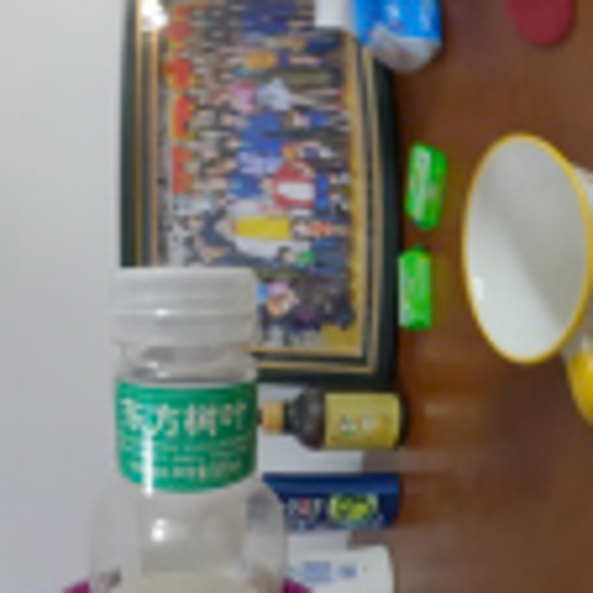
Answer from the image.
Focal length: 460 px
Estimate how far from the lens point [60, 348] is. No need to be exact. Close to 60 cm.
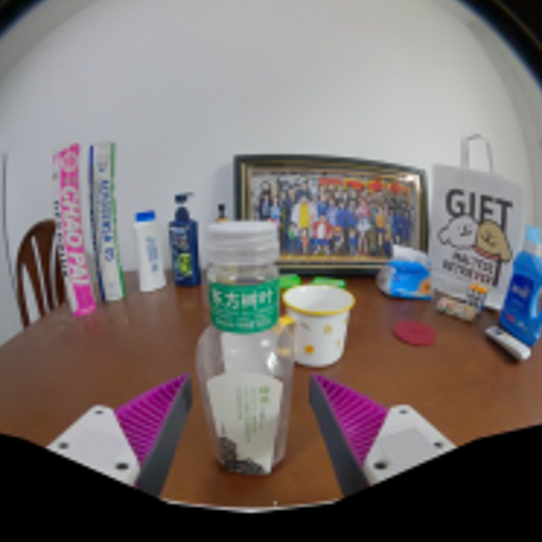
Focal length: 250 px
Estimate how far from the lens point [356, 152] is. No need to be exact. Close to 72 cm.
